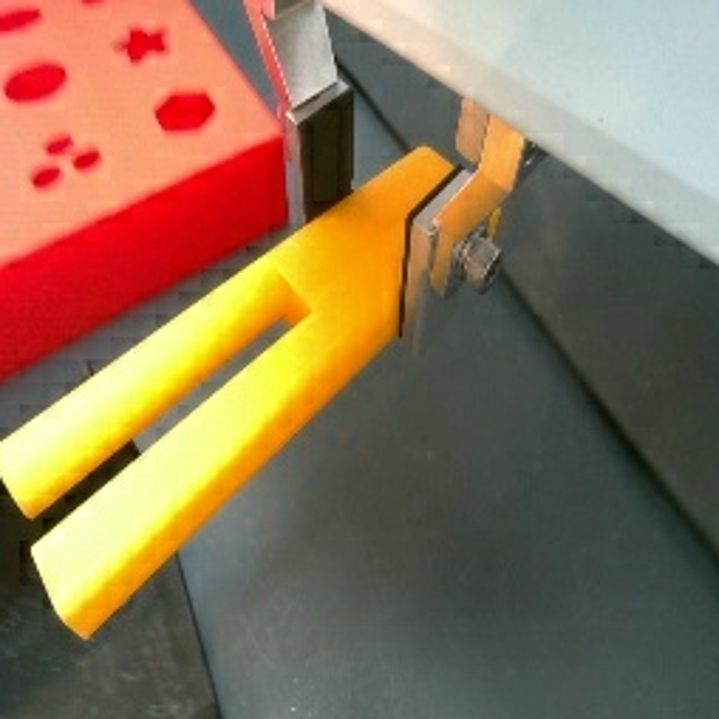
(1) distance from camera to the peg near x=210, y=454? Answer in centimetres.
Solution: The distance between the lens and the peg near x=210, y=454 is 10.1 cm.
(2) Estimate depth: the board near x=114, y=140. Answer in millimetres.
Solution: Seen from the camera, the board near x=114, y=140 lies at a depth of 236 mm.
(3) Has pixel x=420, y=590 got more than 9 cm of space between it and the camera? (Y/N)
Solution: Y
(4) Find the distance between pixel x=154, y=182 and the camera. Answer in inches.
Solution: Pixel x=154, y=182 sits 8.7 in from the camera.
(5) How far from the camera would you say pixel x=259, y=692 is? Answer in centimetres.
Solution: In this image, the depth of pixel x=259, y=692 is roughly 16.9 cm.
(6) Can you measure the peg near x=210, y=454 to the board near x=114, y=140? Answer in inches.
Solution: The actual distance between the peg near x=210, y=454 and the board near x=114, y=140 is close to 7.8 in.
